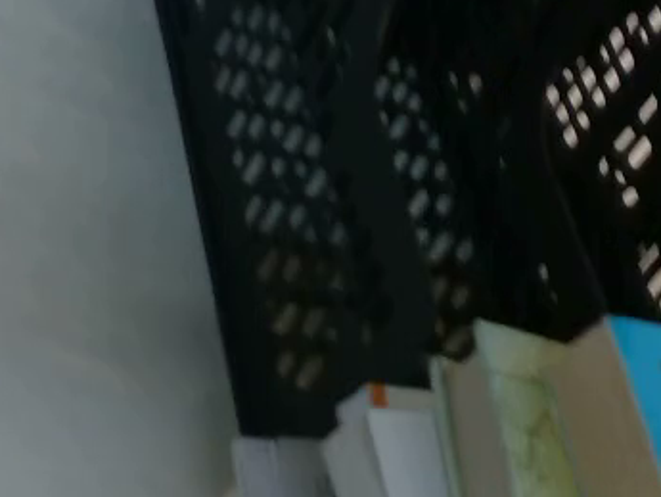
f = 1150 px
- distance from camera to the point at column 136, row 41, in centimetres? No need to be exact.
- ~52 centimetres
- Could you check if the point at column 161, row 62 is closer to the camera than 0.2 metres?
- no
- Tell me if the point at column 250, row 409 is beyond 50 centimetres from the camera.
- no
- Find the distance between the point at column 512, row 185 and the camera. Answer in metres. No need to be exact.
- ~0.47 metres
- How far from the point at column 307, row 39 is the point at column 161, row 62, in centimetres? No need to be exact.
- ~11 centimetres
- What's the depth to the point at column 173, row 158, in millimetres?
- ~485 millimetres
